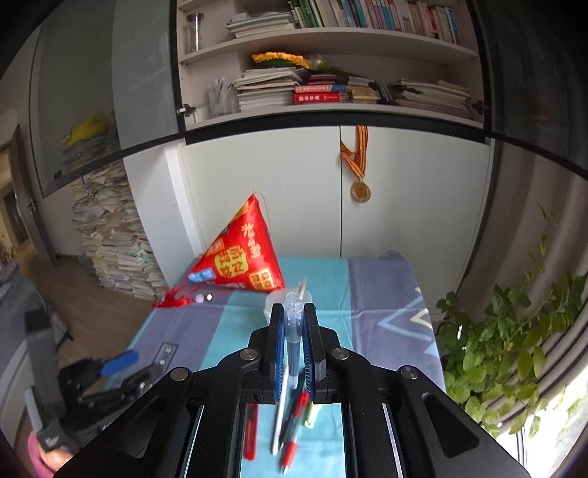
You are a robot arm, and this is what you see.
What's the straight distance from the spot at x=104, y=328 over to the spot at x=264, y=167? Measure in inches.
About 55.0 in
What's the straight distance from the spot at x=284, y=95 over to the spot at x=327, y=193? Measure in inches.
About 13.5 in
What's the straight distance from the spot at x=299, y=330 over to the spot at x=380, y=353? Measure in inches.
About 11.1 in
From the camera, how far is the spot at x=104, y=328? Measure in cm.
About 102.2 cm
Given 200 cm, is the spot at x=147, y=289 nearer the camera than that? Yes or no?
Yes
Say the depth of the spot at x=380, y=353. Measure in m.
About 0.325 m
